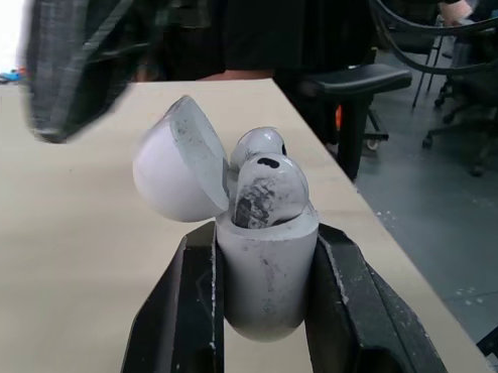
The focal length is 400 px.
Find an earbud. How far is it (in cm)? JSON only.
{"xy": [271, 197], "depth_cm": 7.0}
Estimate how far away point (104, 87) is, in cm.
8.6
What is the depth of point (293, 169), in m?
0.074
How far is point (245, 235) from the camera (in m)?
0.071
